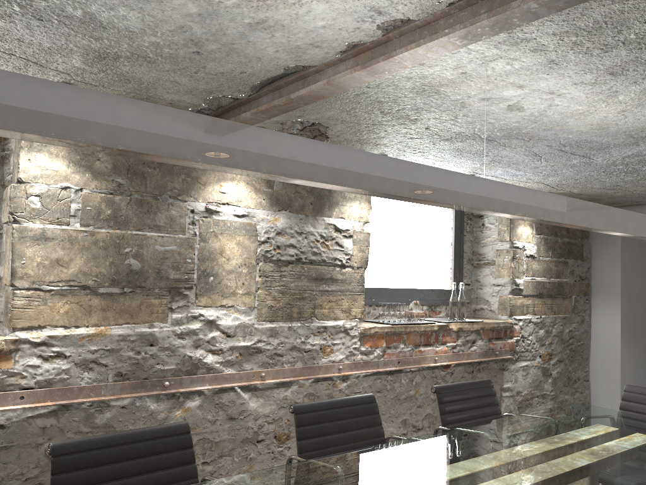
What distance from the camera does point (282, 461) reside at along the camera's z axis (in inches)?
126

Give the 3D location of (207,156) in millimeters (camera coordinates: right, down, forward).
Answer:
(-267, -198, 1295)

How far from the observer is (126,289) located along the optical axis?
2.69m

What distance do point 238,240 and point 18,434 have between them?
1362 millimetres

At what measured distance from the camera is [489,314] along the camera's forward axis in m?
4.79

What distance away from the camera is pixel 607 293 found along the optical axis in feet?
17.6

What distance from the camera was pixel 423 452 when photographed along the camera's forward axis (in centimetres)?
218

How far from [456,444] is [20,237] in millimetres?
2040

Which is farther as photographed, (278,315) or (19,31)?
(278,315)

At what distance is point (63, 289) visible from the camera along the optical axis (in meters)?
2.52

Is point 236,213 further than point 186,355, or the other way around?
point 236,213

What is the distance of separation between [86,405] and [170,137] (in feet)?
5.90

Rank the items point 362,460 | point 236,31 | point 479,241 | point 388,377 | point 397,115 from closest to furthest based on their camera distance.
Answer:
point 236,31, point 362,460, point 397,115, point 388,377, point 479,241

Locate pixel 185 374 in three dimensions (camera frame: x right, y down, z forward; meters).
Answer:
(-0.70, 0.67, 2.86)

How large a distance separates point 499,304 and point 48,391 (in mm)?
3529

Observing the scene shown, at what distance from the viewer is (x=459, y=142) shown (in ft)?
10.2

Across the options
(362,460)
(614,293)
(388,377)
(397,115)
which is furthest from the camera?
(614,293)

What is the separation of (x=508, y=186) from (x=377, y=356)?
1.93 m

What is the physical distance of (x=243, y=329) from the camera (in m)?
3.07

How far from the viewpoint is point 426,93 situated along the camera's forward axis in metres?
2.32

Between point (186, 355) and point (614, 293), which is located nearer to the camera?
point (186, 355)

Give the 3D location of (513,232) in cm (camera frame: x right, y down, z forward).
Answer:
(160, -9, 469)

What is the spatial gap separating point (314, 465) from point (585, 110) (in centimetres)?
189
